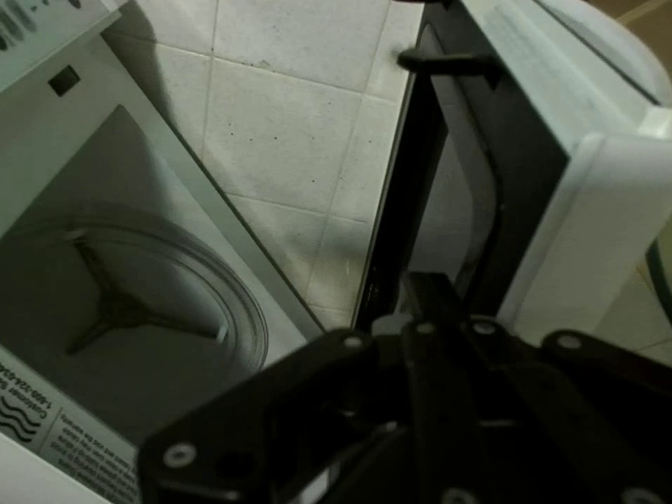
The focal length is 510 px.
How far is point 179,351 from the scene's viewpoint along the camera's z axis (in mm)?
472

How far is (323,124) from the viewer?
1.272ft

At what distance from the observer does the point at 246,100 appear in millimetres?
377

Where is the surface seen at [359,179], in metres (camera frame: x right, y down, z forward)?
(0.019, -0.059, 0.417)

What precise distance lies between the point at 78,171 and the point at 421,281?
292 mm

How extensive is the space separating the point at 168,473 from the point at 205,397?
45.0 centimetres

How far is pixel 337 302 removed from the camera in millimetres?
503

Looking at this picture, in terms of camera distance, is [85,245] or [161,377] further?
[161,377]

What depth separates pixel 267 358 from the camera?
0.472 metres

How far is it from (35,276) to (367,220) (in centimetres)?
27.7

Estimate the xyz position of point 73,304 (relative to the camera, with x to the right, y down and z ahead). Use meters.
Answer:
(-0.225, 0.045, 0.437)

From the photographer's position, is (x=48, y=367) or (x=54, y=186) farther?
(x=48, y=367)

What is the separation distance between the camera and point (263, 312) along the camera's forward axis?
17.21 inches

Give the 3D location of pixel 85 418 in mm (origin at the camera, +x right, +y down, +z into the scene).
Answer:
(-107, 71, 217)

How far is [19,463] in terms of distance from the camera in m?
0.191

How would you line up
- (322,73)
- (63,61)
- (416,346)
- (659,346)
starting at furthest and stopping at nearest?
(659,346) → (322,73) → (63,61) → (416,346)

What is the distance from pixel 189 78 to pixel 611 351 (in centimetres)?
33.4

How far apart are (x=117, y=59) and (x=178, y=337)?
23.9 cm

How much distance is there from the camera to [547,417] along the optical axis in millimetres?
89

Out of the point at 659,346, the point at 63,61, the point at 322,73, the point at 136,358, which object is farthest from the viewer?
the point at 136,358

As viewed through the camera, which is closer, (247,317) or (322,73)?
(322,73)

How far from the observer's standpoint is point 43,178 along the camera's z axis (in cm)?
24.4

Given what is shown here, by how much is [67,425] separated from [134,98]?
21.9cm
